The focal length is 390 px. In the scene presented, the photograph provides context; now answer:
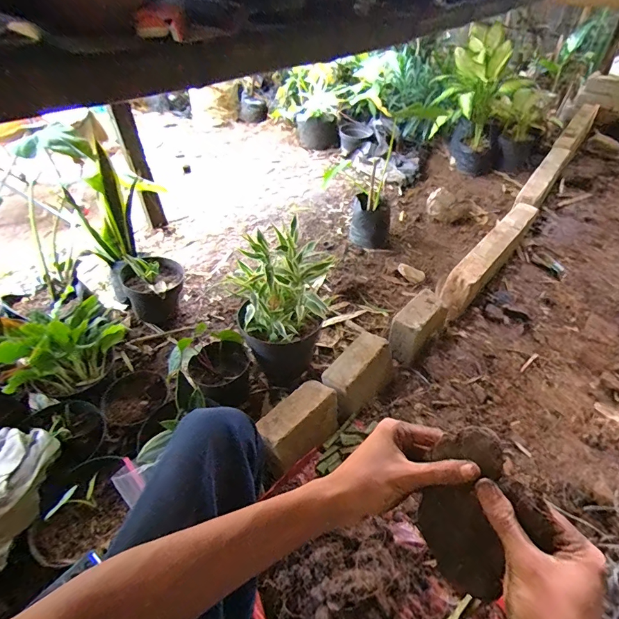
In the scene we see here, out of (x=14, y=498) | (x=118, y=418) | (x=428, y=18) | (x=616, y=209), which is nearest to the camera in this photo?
(x=14, y=498)

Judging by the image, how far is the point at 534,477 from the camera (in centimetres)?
81.0

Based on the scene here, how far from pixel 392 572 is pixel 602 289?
3.615 feet

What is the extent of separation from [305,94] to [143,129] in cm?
96.5

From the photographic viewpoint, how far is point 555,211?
5.309 feet

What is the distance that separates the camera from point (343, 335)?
112.6 centimetres

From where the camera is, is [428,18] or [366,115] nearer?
[428,18]

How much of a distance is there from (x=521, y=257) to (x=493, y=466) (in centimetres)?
122.2

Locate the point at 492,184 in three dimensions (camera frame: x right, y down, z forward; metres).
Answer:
(0.872, -0.597, 1.846)

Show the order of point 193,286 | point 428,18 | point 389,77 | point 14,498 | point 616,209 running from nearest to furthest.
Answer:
point 14,498 → point 428,18 → point 193,286 → point 616,209 → point 389,77

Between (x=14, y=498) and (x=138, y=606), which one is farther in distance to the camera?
(x=14, y=498)

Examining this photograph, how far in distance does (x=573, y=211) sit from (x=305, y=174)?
117.8cm

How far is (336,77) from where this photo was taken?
2034 mm

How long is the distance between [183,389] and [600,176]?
6.305 feet

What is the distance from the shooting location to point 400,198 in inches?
67.27

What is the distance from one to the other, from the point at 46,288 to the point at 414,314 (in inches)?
38.54

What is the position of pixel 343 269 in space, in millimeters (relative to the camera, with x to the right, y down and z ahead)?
(115, -137, 1325)

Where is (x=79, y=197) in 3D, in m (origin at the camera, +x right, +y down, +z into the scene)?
(-0.961, -0.469, 1.617)

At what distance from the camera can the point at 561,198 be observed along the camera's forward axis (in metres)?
1.653

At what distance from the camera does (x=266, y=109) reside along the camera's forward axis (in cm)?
252.4

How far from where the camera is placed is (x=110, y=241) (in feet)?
3.780

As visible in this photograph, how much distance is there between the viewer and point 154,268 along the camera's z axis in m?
1.102

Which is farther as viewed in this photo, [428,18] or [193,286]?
[193,286]
